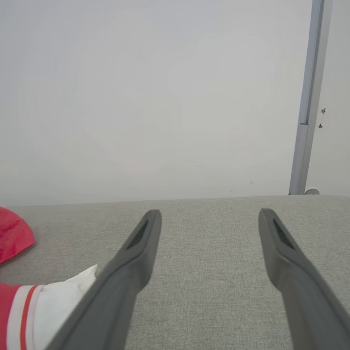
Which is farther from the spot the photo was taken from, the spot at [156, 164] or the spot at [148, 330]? The spot at [156, 164].
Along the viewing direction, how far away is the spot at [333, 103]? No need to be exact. 581 millimeters.
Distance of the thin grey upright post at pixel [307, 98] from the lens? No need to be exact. 574 millimeters.
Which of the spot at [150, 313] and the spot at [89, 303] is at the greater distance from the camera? The spot at [150, 313].
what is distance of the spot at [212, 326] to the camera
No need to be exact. 213 millimeters.
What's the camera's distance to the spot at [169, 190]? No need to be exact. 642 millimeters.
